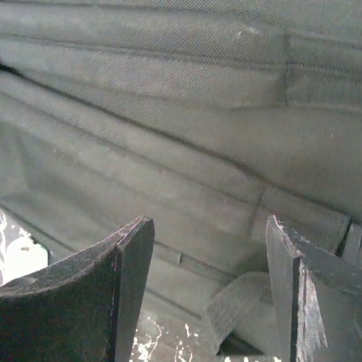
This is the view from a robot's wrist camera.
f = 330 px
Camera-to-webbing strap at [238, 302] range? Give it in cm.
22.5 cm.
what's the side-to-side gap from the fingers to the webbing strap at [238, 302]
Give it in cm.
1.6 cm to the right.
